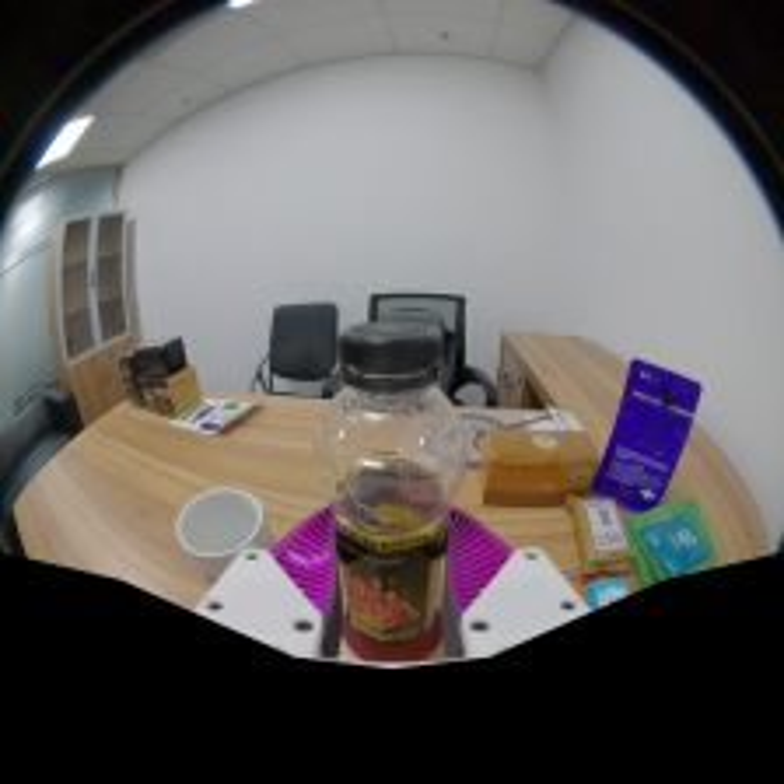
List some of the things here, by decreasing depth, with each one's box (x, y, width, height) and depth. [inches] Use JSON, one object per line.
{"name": "black office chair", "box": [252, 301, 88, 98], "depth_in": 58.1}
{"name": "black office chair", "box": [368, 294, 129, 112], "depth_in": 50.0}
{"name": "white booklet", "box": [172, 399, 87, 35], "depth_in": 22.8}
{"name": "brown cardboard box", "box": [140, 368, 63, 48], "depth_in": 21.3}
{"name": "brown cardboard box", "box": [480, 430, 118, 78], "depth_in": 13.1}
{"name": "white cup", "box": [175, 486, 101, 95], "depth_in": 9.7}
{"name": "brown snack packet", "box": [567, 494, 67, 80], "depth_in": 9.2}
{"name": "blue packet", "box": [588, 578, 42, 31], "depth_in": 7.6}

